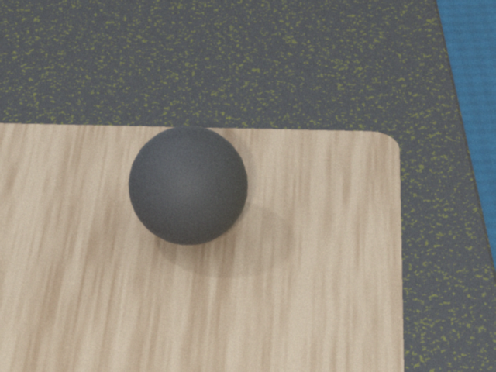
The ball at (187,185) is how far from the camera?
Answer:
about 34.9 in
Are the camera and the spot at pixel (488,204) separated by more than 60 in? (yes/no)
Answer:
yes
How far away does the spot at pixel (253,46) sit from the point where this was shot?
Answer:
about 41.7 in
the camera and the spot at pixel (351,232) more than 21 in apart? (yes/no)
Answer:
yes
